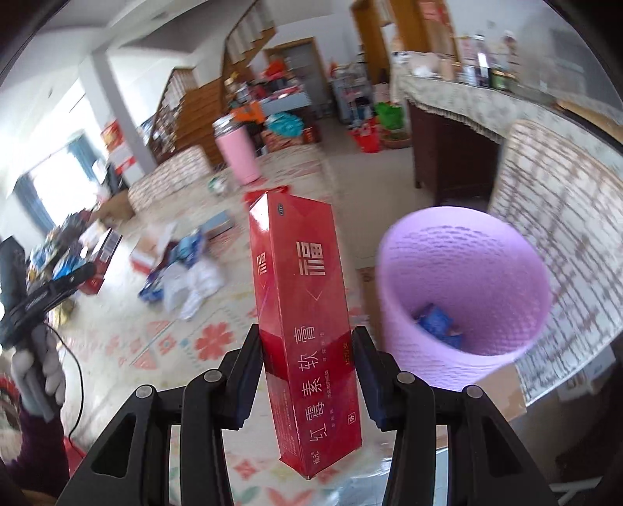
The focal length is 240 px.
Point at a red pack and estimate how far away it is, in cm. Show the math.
Position in the image: (297, 267)
Opposite edges: (261, 339), (349, 328)
Size in pixels = sqrt((349 - 261)**2 + (339 - 328)**2) = 89 px
Actual size ~ 4.2 cm
Distance from the camera = focal length * actual size / size in pixels = 240 * 4.2 / 89 = 11.3 cm
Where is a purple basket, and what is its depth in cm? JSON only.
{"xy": [461, 260], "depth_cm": 31.7}
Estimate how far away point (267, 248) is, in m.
0.10
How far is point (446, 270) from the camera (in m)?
0.34
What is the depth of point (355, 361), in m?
0.10
